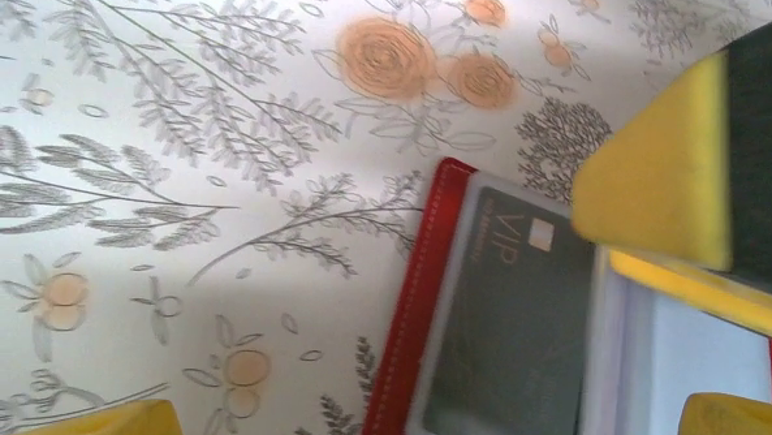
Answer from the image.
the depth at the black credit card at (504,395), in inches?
6.6in

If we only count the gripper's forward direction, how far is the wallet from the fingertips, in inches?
2.6in

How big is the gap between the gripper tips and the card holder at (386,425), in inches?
2.6in

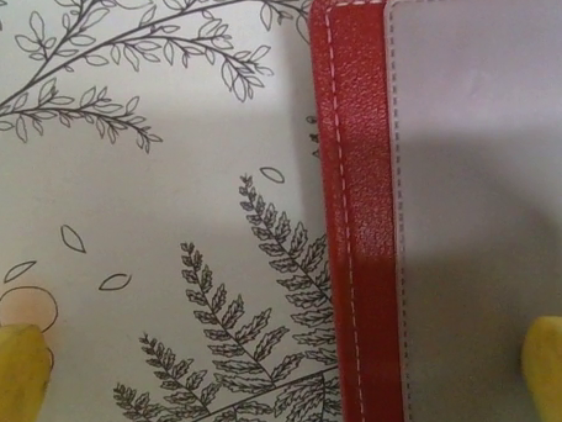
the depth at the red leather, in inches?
3.4in

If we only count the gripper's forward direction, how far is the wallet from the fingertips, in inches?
0.6in

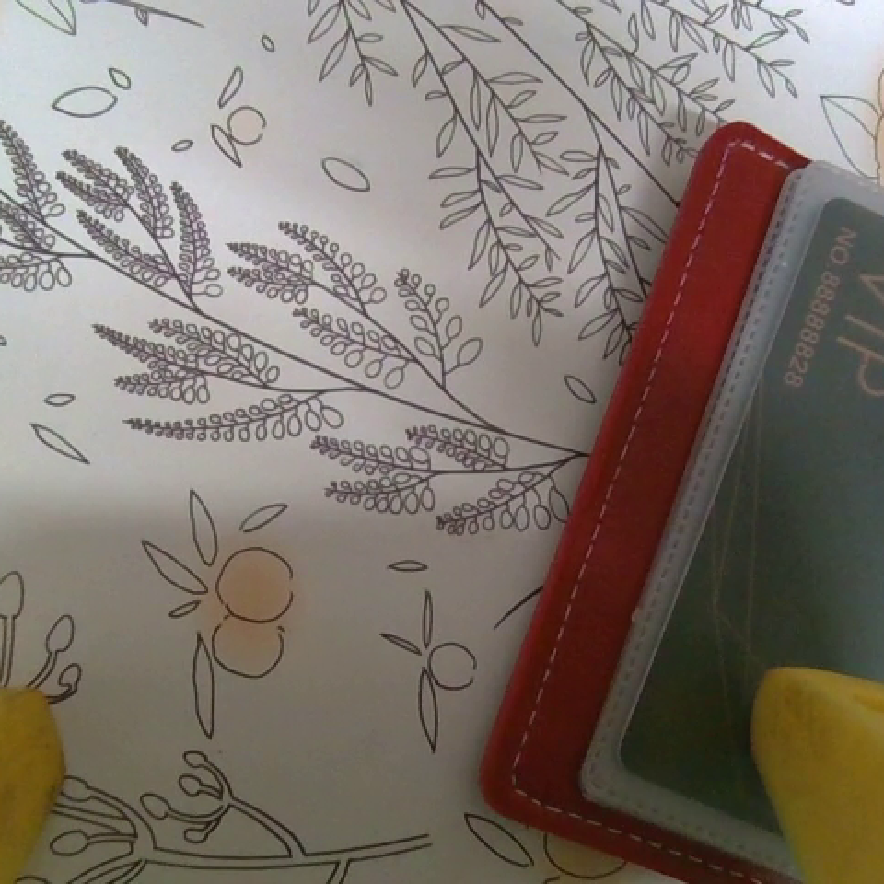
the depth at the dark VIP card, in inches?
3.8in

